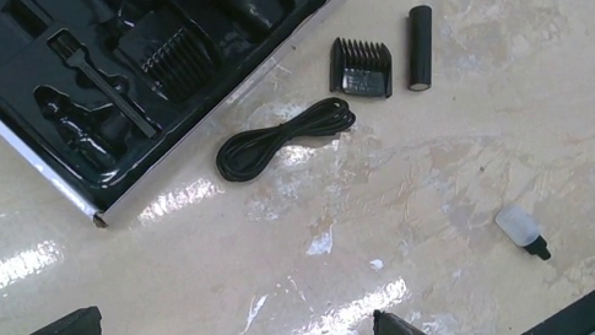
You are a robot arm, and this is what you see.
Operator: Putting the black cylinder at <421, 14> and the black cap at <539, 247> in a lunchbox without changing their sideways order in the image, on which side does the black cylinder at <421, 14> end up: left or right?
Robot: left
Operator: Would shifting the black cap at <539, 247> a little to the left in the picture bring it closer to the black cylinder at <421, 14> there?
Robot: yes
